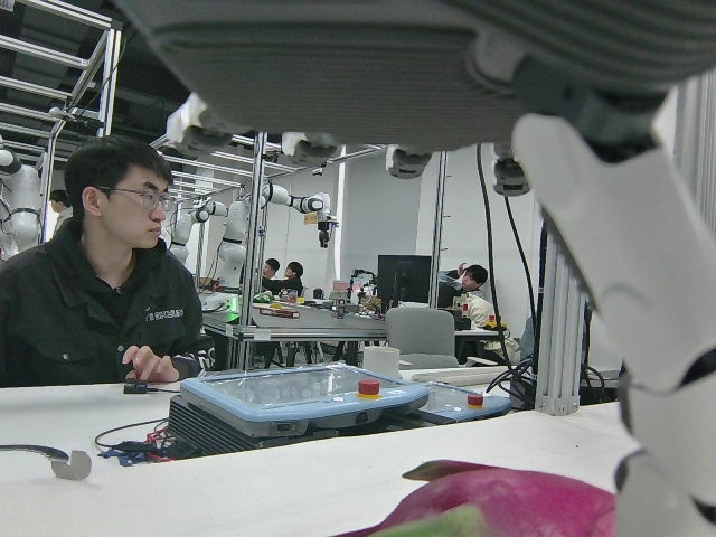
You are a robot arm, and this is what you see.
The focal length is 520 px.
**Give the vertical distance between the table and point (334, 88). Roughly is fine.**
9 inches

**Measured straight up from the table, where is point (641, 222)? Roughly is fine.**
8 inches

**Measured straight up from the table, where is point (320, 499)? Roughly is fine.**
0 inches

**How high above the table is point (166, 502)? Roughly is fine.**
0 inches

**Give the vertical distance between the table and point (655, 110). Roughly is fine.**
8 inches

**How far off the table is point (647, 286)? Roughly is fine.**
7 inches

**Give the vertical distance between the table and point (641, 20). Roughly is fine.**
9 inches

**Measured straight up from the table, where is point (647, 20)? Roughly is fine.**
9 inches

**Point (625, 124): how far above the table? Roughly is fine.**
8 inches

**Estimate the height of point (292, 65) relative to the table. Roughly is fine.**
9 inches

